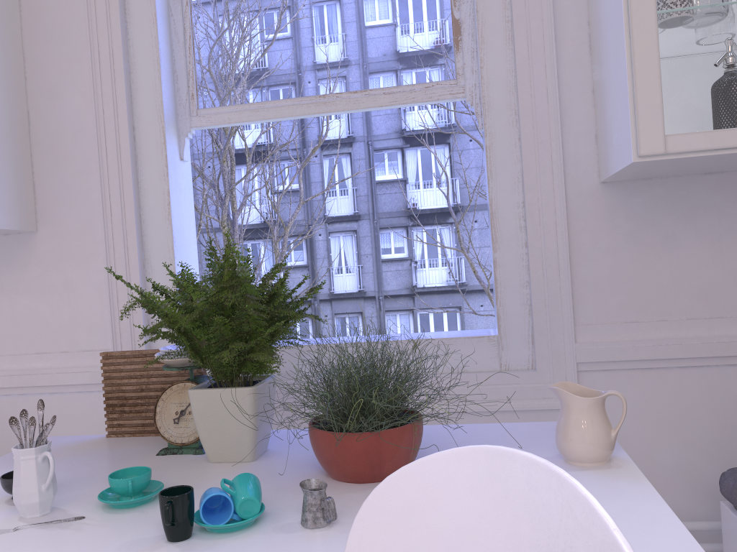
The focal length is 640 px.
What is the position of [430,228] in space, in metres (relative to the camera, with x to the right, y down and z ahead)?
(0.51, -0.39, 5.25)

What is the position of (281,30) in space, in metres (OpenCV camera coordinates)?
(-0.29, -0.82, 2.13)

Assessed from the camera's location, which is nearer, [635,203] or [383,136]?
[635,203]

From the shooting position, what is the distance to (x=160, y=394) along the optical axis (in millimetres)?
1587

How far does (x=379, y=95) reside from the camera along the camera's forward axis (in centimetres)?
206

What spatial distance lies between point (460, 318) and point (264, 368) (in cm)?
388

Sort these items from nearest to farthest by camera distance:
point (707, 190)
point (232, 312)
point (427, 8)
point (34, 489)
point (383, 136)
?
point (34, 489) < point (232, 312) < point (707, 190) < point (427, 8) < point (383, 136)

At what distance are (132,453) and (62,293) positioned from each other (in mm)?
793

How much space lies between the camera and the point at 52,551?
1023 millimetres

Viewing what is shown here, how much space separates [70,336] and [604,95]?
1.80 metres

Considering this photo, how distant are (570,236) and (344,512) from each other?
3.65ft

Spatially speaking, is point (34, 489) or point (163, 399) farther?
point (163, 399)

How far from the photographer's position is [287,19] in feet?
6.97

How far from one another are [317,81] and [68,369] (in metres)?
1.25

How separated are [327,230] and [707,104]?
13.5 ft

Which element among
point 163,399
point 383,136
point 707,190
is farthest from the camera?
point 383,136

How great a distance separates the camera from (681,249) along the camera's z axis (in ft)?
5.93

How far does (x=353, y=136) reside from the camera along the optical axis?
5.33 m

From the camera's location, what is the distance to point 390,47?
207 centimetres

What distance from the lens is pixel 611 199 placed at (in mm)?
1833

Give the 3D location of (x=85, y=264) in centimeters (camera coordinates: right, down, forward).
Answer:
(-93, -4, 210)

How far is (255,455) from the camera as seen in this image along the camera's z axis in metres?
1.44

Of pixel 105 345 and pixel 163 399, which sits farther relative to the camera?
pixel 105 345
